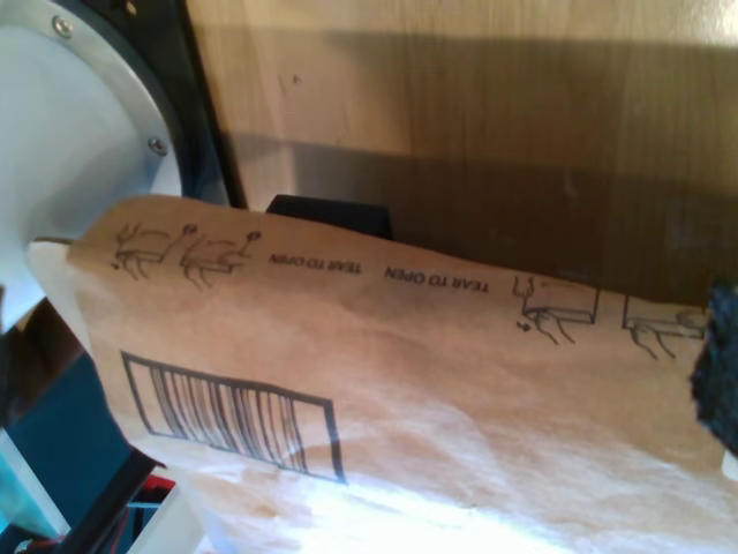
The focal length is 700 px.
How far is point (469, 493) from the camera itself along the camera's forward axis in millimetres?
194

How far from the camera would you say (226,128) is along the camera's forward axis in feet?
0.94

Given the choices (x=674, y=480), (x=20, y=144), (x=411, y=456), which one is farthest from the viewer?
(x=20, y=144)

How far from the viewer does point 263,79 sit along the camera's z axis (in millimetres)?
262

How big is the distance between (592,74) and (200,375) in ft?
0.49

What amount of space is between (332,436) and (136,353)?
68 millimetres

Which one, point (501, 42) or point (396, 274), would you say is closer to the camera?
point (396, 274)

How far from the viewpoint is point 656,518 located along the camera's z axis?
0.17m

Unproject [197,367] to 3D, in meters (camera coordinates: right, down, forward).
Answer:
(-0.050, 0.026, 0.211)

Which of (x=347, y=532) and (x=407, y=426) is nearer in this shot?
(x=407, y=426)

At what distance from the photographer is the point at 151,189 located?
303 millimetres

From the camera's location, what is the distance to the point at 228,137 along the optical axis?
0.29 m

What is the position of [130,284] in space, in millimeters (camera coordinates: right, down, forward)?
(-70, 1, 209)

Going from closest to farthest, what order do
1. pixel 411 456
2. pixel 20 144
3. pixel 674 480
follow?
pixel 674 480
pixel 411 456
pixel 20 144

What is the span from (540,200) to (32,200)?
174 millimetres

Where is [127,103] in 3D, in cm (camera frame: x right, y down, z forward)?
(-9.3, -6.9, 27.6)

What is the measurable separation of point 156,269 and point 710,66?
168mm

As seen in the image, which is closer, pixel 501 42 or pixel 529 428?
pixel 529 428

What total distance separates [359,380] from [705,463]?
0.08 m

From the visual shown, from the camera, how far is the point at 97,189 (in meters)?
0.27

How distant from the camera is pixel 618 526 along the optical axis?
0.18 meters

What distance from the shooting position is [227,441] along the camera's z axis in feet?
0.75

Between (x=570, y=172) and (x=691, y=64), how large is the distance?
4.9 cm
